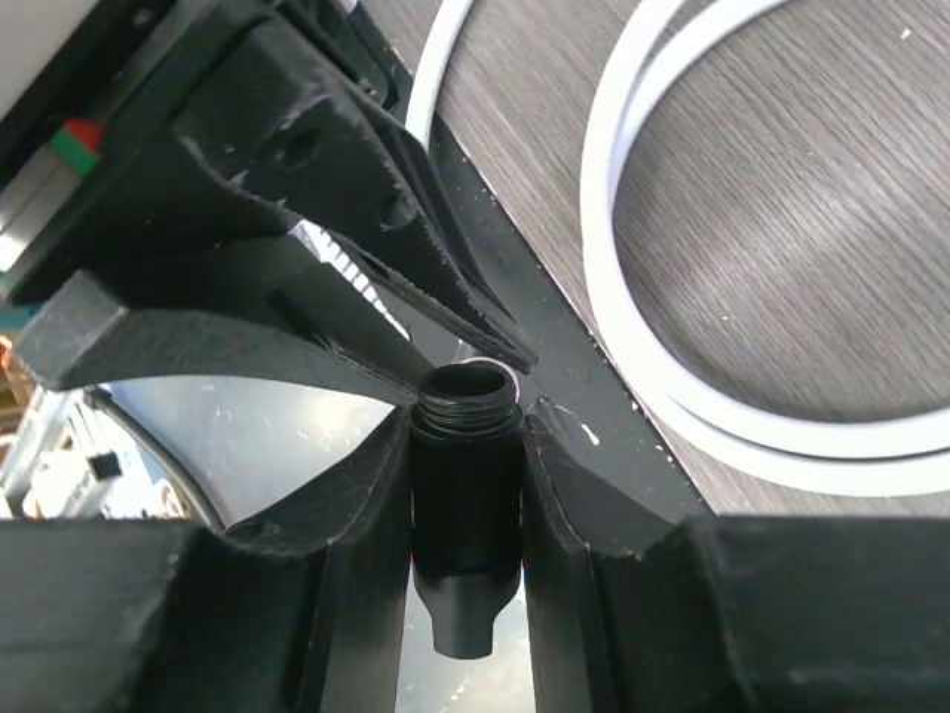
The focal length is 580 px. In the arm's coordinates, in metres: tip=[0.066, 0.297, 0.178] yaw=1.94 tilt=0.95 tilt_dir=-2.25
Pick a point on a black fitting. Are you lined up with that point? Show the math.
Black fitting: at (463, 513)
Spot straight below the gripper: (648, 372)
Error right in the picture ≈ 0.018 m (measured parallel to the ground, though from here the point appears left of the landing spot)
Error up in the picture ≈ -0.012 m
Picture right, in the arm's axes = (cos(yaw), sin(yaw)) = (cos(1.94), sin(1.94)) = (-0.361, 0.933)
Picture up, in the arm's axes = (-sin(yaw), cos(yaw)) = (-0.933, -0.361)
Move = error right × picture right + error up × picture up = 0.018 × (-0.361, 0.933) + (-0.012) × (-0.933, -0.361) = (0.005, 0.021) m
Target = tip + move = (0.066, 0.297) + (0.005, 0.021) = (0.071, 0.318) m
Length of the move = √(0.005² + 0.021²) = 0.022 m
Lined up (within 0.02 m)? 0.022 ≥ 0.02, so no
